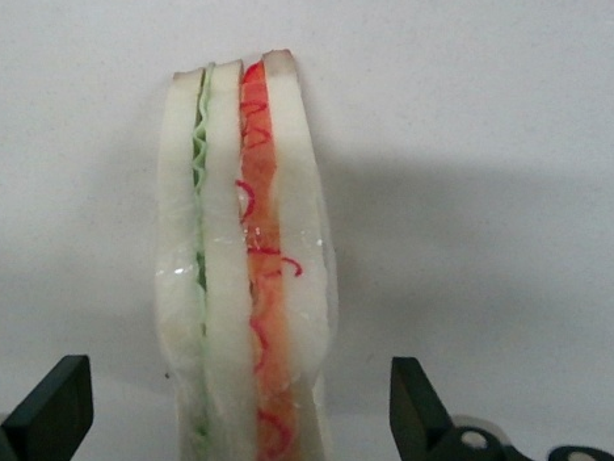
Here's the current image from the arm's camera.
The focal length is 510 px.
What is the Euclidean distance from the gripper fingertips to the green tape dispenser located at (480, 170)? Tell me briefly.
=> I don't see any green tape dispenser in this image.
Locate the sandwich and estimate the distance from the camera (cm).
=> (244, 275), 14.6 cm
